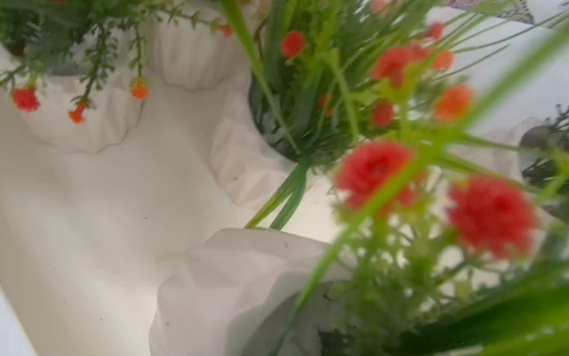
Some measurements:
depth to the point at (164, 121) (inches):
10.7
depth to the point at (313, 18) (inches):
6.1
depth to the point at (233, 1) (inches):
7.0
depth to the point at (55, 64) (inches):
5.3
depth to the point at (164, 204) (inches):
9.9
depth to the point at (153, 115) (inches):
10.6
